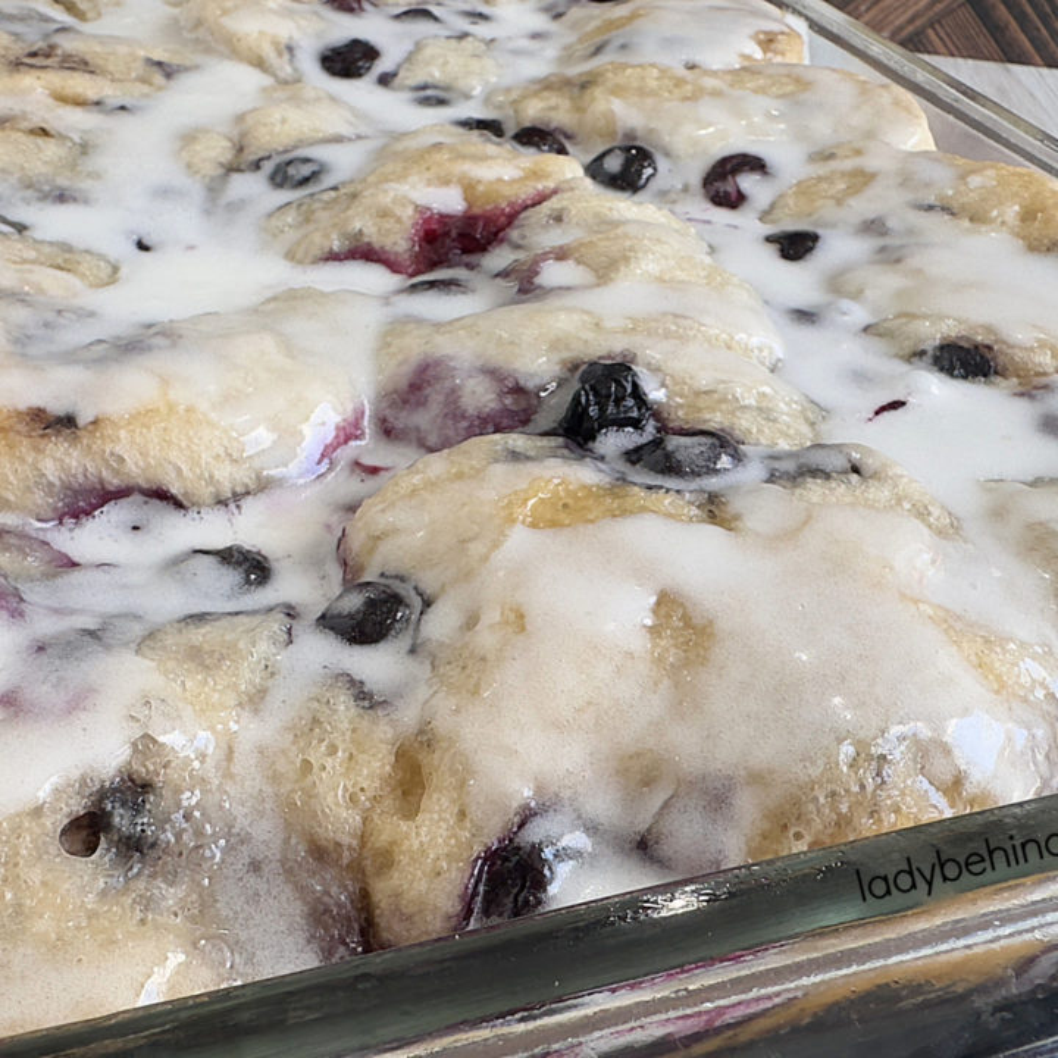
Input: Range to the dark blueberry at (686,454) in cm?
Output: 20.4 centimetres
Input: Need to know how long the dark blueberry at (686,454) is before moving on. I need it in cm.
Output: 1.2 centimetres
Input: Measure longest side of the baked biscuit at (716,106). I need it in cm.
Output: 6.1 centimetres
